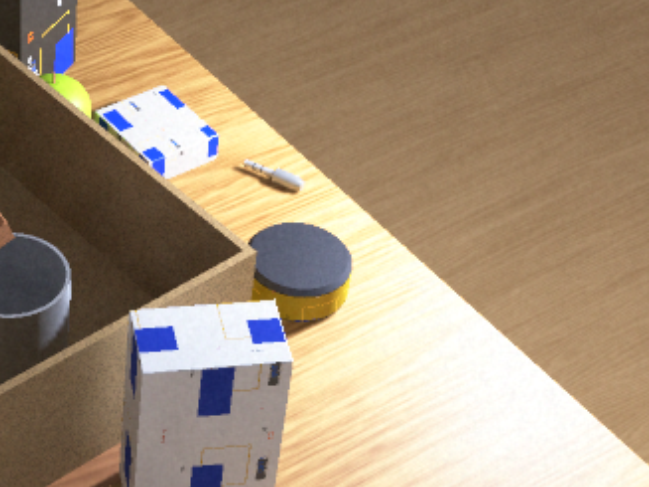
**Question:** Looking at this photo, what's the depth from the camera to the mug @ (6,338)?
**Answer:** 1.22m

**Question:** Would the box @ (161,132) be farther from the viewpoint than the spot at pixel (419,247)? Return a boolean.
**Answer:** false

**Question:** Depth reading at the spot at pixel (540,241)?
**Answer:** 2.80m

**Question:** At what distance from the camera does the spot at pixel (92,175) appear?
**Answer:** 1.36m

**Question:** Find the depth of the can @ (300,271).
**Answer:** 1.37m

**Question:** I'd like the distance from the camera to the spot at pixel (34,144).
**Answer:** 1.41m

